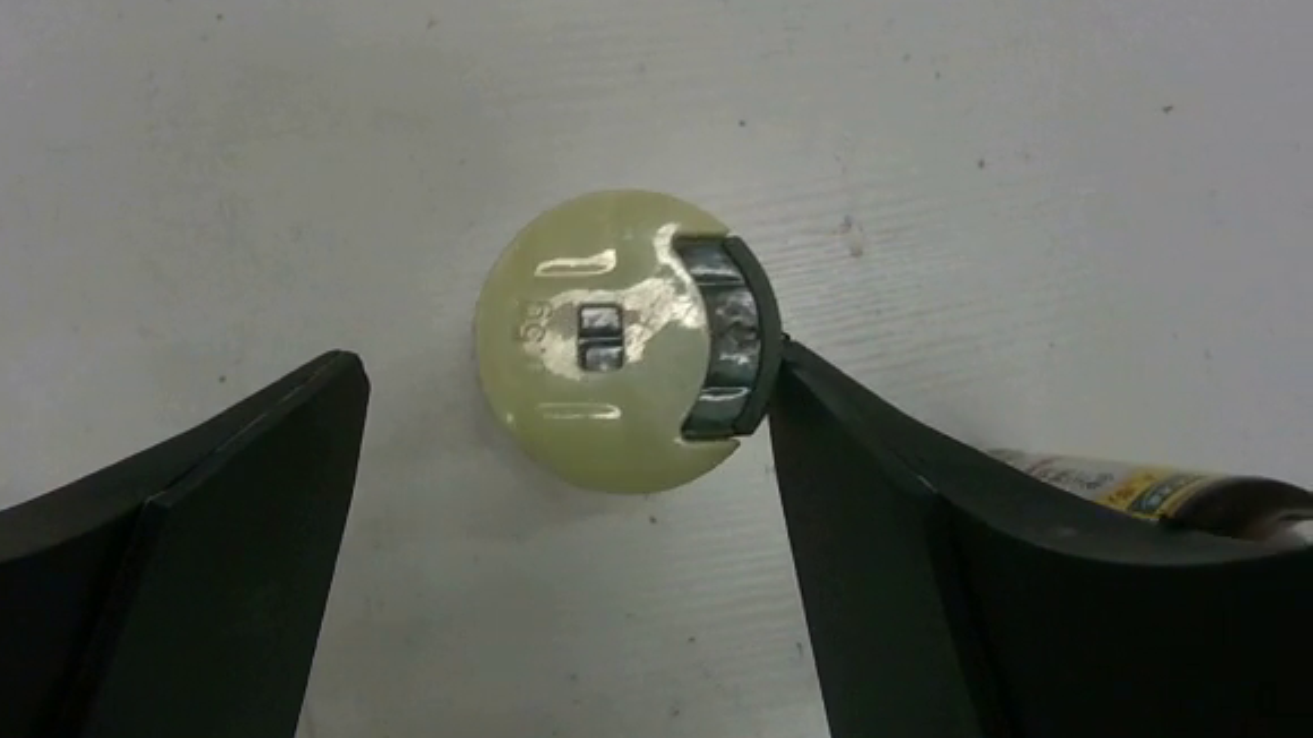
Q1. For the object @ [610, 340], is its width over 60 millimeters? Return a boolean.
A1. false

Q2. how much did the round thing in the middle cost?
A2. can't tell from a photo

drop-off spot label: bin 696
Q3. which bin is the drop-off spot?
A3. bin 696

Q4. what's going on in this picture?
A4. two dark gripper fingers sit on either side of a round, pale yellow-green object with dark parts on a whitish surface, with part of a labelled item visible at the right.

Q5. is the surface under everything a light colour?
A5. yes, it's a pale whitish grey surface.

